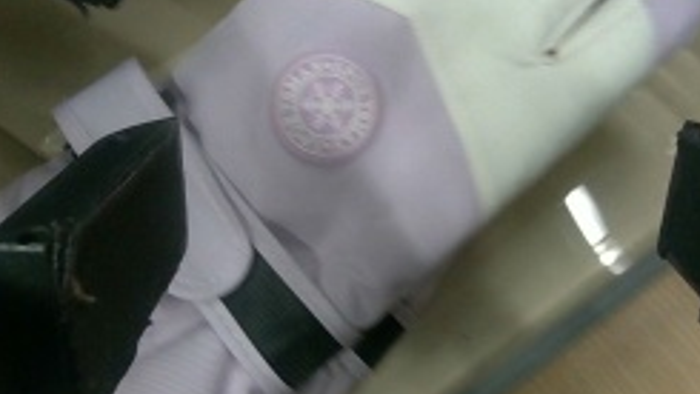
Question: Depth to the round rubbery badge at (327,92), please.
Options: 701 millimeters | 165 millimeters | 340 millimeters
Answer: 165 millimeters

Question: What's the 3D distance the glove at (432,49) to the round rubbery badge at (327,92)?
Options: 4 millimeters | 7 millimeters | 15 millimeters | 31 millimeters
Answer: 31 millimeters

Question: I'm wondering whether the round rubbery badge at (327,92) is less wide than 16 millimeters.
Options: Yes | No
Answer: No

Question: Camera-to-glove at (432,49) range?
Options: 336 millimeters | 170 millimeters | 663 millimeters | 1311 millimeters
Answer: 170 millimeters

